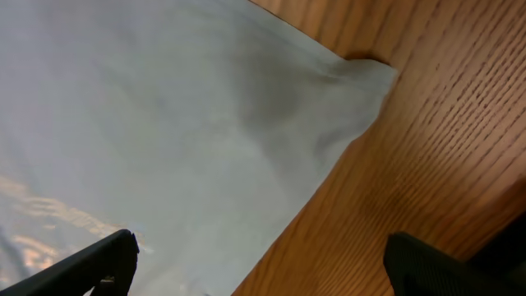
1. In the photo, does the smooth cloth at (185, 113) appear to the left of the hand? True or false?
True
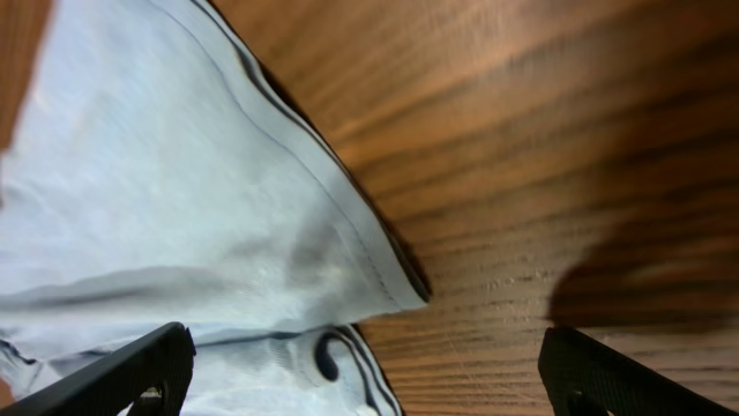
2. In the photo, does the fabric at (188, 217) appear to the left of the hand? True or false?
True
